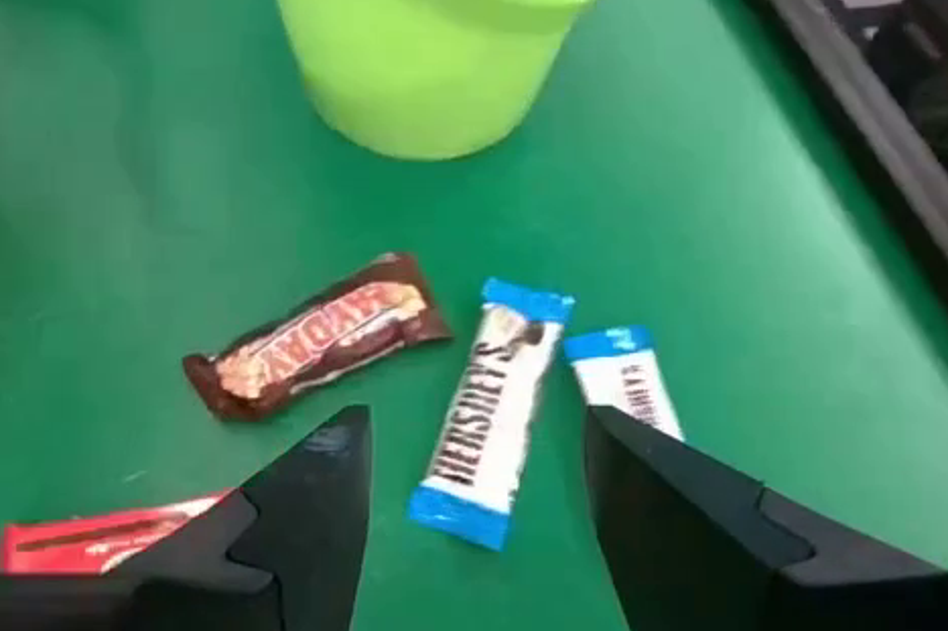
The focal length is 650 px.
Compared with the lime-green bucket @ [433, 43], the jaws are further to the right in the image.
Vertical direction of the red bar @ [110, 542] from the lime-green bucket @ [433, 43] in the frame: down
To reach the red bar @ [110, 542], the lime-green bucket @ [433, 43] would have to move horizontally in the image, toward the left.
